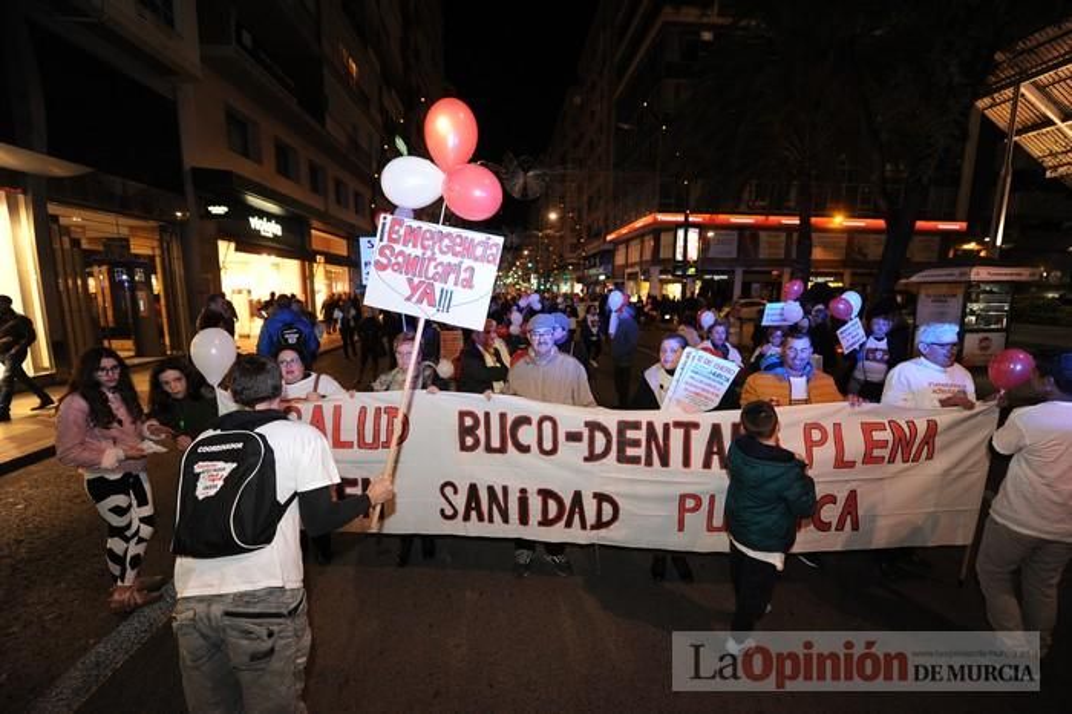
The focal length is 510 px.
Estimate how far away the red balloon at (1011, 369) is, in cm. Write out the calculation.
Edge pixels: (988, 368), (1035, 368)
Real span: about 33.8 cm
Span in the image = 1035 - 988 = 47 px
Distance from the camera = focal length * real span / span in the image = 510 * 33.8 / 47 = 366.8 cm
